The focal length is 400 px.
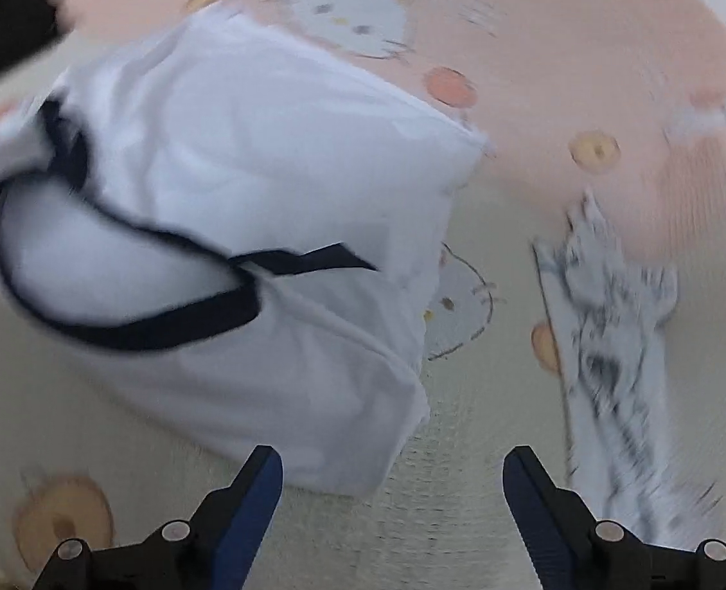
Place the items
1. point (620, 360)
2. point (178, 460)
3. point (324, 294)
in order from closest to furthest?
point (178, 460) → point (324, 294) → point (620, 360)

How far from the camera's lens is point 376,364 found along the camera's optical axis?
225mm

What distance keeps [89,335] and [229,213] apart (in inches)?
4.83

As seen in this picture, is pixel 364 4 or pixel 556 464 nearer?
pixel 556 464

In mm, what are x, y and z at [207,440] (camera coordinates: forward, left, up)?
(177, 79, -70)

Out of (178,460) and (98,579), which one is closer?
(98,579)

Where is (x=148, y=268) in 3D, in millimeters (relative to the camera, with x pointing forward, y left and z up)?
(212, 128, 18)

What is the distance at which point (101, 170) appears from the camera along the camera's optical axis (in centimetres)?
23.2

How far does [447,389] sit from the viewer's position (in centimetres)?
25.0

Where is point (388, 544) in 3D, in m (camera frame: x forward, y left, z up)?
(0.181, -0.011, -0.132)

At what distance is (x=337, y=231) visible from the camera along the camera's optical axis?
0.280 meters

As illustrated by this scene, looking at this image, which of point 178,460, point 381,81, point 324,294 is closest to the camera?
point 178,460

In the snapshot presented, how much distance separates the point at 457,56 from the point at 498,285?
401mm

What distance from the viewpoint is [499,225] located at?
0.380 metres

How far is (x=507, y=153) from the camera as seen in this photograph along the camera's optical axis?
1.596ft

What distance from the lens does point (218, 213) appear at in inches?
9.94

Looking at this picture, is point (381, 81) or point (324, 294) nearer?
point (324, 294)

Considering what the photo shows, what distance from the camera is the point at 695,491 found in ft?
0.800

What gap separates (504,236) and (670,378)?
0.833 ft

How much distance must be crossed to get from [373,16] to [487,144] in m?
0.265

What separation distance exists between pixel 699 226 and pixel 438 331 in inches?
17.01

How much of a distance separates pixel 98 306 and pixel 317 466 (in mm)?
151

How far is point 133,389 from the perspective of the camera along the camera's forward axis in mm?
175
